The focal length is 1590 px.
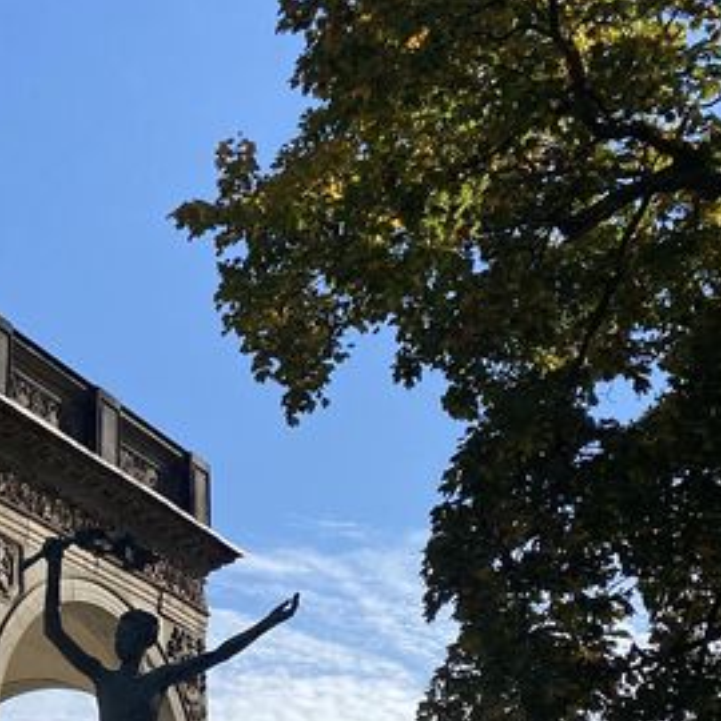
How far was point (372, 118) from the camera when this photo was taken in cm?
945

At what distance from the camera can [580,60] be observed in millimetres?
9366

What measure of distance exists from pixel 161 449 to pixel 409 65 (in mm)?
9838

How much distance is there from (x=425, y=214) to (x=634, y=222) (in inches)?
49.8

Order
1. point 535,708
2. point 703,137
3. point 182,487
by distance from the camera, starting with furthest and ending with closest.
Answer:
point 182,487, point 703,137, point 535,708

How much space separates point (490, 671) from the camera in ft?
28.0

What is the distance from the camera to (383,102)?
929cm

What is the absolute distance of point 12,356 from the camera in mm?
15698

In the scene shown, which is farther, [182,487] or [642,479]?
[182,487]

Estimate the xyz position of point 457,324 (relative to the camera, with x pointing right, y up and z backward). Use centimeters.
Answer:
(57, 20, -954)

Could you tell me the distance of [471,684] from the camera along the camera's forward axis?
9003 mm

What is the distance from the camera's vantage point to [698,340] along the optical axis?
885cm

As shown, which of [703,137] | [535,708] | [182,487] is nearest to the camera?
[535,708]

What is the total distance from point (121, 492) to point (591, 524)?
884 cm

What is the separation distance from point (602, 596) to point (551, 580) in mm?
310

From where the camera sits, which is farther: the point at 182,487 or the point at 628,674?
the point at 182,487

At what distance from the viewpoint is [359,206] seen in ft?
31.8

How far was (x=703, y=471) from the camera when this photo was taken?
862 cm

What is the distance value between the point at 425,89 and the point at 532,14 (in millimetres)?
712

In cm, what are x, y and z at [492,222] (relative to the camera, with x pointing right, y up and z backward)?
(78, 81, -980)

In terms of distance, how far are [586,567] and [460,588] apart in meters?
0.69

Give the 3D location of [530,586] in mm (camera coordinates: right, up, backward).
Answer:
(930, -1244, -8777)

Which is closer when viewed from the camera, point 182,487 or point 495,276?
point 495,276
